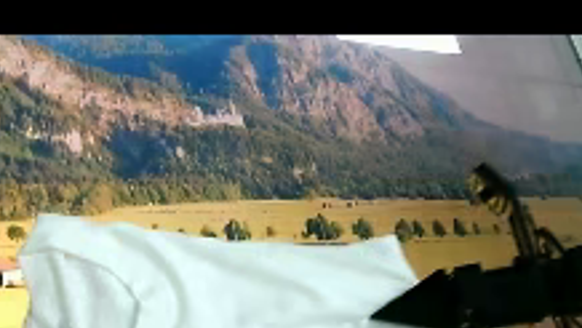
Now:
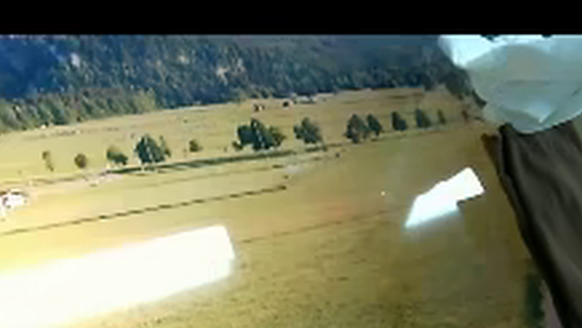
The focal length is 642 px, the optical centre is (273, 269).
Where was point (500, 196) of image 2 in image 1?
hidden
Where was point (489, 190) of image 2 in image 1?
hidden
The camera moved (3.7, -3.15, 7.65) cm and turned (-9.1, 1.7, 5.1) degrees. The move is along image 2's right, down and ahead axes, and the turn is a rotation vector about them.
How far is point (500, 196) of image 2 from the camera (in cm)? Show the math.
Same point in image 1: hidden, so can't triangulate
Estimated depth ~ 73.8 cm
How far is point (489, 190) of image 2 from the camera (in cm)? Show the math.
Same point in image 1: hidden, so can't triangulate
Estimated depth ~ 73.2 cm
